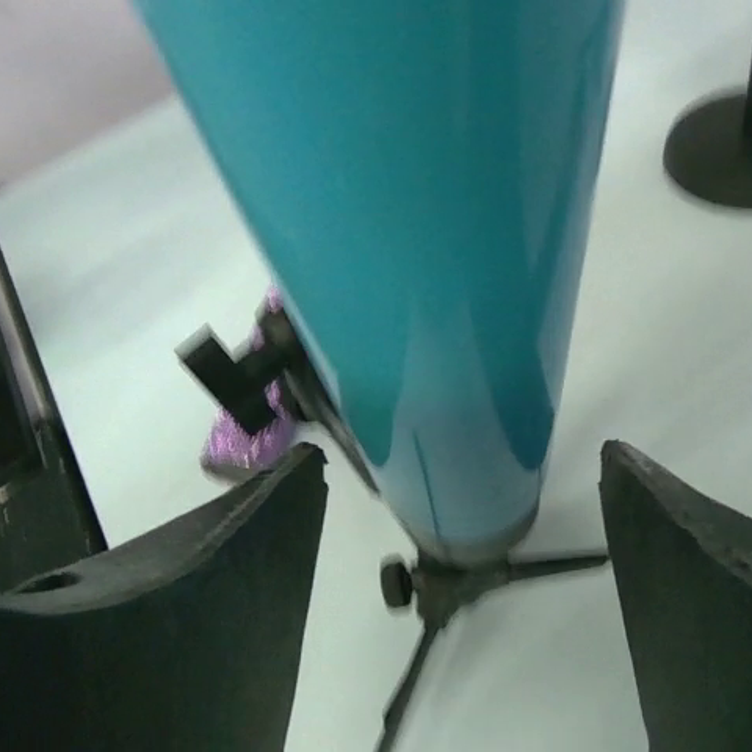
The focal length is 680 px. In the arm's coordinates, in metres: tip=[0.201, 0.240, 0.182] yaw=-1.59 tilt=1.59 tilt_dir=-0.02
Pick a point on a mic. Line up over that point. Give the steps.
Mic: pixel (422, 235)
Spot straight below the gripper: (552, 678)
Offset right in the image ≈ 0.013 m, after correcting for the viewing angle (in raw pixels, the point is left of the landing spot)
Offset up in the image ≈ -0.024 m, after correcting for the viewing angle (in raw pixels, the point is above the landing spot)
Image right, in the arm's axes = (cos(yaw), sin(yaw)) = (cos(-1.59), sin(-1.59)) = (-0.019, -1.000)
Image up, in the arm's axes = (-sin(yaw), cos(yaw)) = (1.000, -0.019)
Move = offset right × image right + offset up × image up = 0.013 × (-0.019, -1.000) + (-0.024) × (1.000, -0.019) = (-0.024, -0.013) m
Goal = tip + move = (0.201, 0.240) + (-0.024, -0.013) = (0.177, 0.227) m
Distance to move = √((-0.024)² + (-0.013)²) = 0.027 m
Lined up to begin with (within 0.02 m)? 0.027 ≥ 0.02, so no
